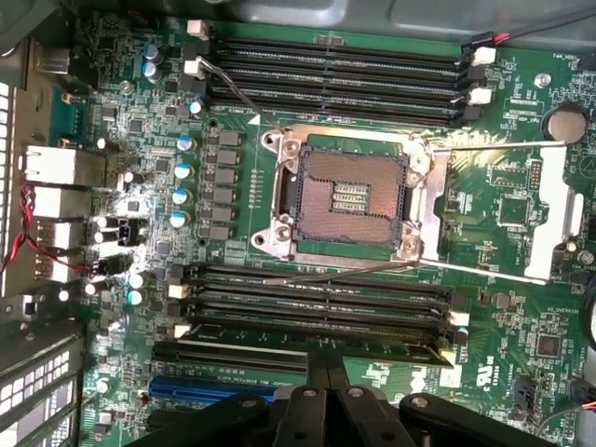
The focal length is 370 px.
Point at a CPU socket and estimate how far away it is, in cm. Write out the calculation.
Position in the image: (360, 199)
Opposite edges: (274, 191), (434, 204)
Size in the image = √((434 − 274)² + (204 − 191)²) = 161 px
Physical size ≈ 8.6 cm
Distance = focal length × physical size ÷ size in the image = 370 × 8.6 ÷ 161 = 19.8 cm
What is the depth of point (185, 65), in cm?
18.4
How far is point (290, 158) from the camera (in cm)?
20.0
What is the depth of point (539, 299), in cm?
20.5
